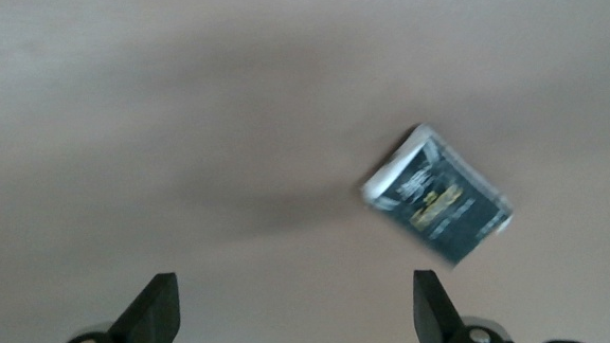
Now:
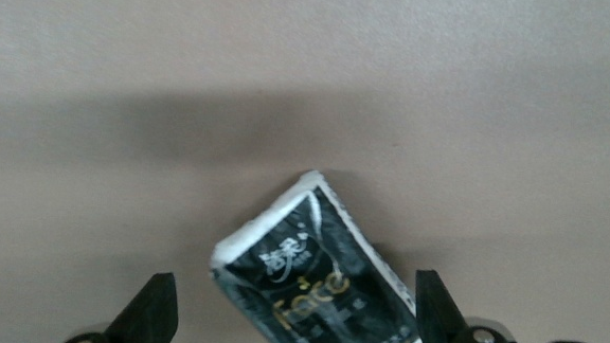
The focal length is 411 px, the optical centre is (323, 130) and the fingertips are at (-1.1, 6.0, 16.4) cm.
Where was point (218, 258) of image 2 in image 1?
[372, 191]
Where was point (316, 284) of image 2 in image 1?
[441, 195]
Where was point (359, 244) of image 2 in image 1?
[463, 166]
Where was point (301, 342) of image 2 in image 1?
[436, 231]
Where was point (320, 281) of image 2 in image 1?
[443, 192]
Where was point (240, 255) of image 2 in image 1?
[389, 187]
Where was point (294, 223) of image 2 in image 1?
[421, 161]
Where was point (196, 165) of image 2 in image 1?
[335, 140]
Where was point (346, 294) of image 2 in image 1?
[461, 197]
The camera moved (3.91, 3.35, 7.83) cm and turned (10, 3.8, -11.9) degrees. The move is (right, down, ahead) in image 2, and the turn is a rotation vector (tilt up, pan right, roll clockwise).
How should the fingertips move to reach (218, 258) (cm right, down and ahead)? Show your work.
Same point in image 1: (372, 191)
Lens distortion: small
With the camera's turn undone = (372, 191) rotated by (-10, -3.8, 11.9) degrees = (324, 273)
Parallax in x = 324 − 218 = 106 px
Pixels from centre = 324 − 323 = 1 px
Depth = (focal length × move right − pixels from centre × move ahead) / parallax = (411 × 3.91 − 1 × 7.83) / 106 = (1607.01 − 7.83) / 106 = 1599.18 / 106 = 15.1 cm
Right of the camera = (x − centre x) × depth / focal length = (218 − 323) × 15.1 / 411 = -3.9 cm
Down from the camera = (y − centre y) × depth / focal length = (258 − 130) × 15.1 / 411 = 4.7 cm
From the fingertips = (right, down, depth) − fingertips = (-3.9, 4.7, 15.1) − (-1.1, 6.0, 16.4) = (-2.8, -1.3, -1.3) cm
Would the fingertips close on that exact spot? maybe
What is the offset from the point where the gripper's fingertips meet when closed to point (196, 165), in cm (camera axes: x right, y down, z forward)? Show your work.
Same point in image 1: (335, 140)
Lens distortion: small
With the camera's turn undone = (335, 140) rotated by (-10, -3.8, 11.9) degrees = (298, 212)
Parallax in x = 298 − 196 = 102 px
Pixels from centre = 298 − 323 = -25 px
Depth = (focal length × move right − pixels from centre × move ahead) / parallax = (411 × 3.91 − (-25) × 7.83) / 102 = (1607.01 − (-195.75)) / 102 = 1802.76 / 102 = 17.7 cm
Right of the camera = (x − centre x) × depth / focal length = (196 − 323) × 17.7 / 411 = -5.5 cm
Down from the camera = (y − centre y) × depth / focal length = (165 − 130) × 17.7 / 411 = 1.5 cm
From the fingertips = (right, down, depth) − fingertips = (-5.5, 1.5, 17.7) − (-1.1, 6.0, 16.4) = (-4.4, -4.5, 1.3) cm
Would the fingertips close on that exact spot? no
